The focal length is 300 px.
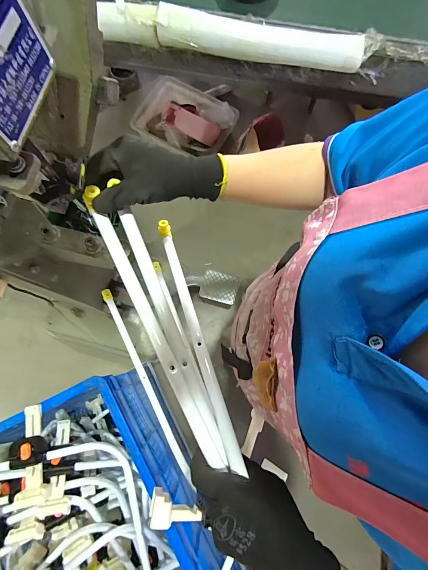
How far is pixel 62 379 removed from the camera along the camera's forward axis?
1.385 metres

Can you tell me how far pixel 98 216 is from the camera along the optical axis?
35.6cm

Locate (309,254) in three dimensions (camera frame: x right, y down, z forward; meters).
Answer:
(0.077, -0.025, 0.240)

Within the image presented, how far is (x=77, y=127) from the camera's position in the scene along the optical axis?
10.17 inches

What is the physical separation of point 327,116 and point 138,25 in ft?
4.901

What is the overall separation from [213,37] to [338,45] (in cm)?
29.1

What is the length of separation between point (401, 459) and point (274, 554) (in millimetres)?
172

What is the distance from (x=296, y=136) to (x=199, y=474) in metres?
2.106

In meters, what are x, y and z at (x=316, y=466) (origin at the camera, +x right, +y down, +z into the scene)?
(0.075, 0.132, 0.216)

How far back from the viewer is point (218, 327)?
1407 millimetres

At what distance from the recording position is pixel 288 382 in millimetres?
241

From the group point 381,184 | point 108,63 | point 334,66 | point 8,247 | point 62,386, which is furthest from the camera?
point 108,63

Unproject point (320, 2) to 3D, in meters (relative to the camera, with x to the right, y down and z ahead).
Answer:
(0.267, -0.706, 0.742)

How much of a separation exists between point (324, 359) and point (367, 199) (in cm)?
12.2

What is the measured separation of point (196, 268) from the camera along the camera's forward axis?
1.448 meters

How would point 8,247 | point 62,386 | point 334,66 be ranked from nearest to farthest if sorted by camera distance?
point 8,247
point 334,66
point 62,386

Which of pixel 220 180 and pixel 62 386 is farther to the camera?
pixel 62 386

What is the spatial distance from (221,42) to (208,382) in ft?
2.512

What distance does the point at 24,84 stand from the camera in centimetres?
17.8

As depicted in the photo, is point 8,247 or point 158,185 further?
point 8,247

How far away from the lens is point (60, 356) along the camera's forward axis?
1.402m

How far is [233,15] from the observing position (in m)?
0.716
